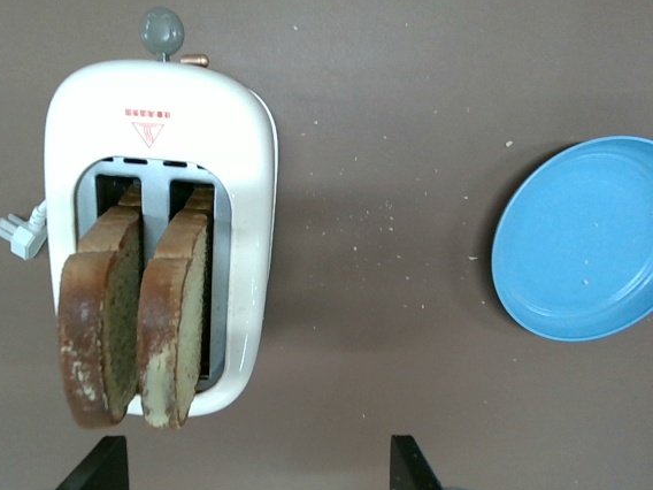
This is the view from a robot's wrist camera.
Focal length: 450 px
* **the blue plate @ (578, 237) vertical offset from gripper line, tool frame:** up by 7.6 cm
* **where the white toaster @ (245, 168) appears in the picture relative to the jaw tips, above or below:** above
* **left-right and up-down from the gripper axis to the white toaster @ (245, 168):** left by 1.4 cm and up by 11.4 cm
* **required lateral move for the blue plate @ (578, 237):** right
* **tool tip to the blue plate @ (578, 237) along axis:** 27.5 cm
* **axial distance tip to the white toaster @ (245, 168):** 9.4 cm
